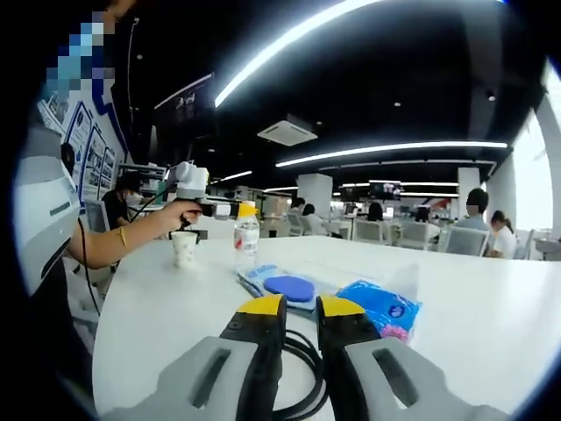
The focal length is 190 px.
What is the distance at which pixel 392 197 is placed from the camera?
427.5cm

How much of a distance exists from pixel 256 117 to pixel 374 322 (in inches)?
170.49

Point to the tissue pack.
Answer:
(379, 307)

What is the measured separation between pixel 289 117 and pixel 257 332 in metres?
4.04

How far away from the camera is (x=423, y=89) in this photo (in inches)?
79.15

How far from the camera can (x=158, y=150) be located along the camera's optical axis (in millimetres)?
1029

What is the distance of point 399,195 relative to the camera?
13.800ft

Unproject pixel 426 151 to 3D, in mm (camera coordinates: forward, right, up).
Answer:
(4011, 3481, 1706)

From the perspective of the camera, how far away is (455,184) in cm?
408.3

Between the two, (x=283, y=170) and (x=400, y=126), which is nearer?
(x=400, y=126)

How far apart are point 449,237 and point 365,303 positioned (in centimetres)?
161.2

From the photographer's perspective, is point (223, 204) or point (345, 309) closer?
point (345, 309)

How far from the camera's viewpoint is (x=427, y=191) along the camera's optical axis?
4614mm

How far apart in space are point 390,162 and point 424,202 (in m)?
1.60

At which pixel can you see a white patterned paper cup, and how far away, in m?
(184, 250), 0.393 m

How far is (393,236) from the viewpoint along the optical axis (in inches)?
116.39

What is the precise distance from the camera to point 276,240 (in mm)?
991

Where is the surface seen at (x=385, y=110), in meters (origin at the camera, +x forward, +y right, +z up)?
(2.939, 1.680, 2.019)

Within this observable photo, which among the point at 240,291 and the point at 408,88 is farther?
the point at 408,88
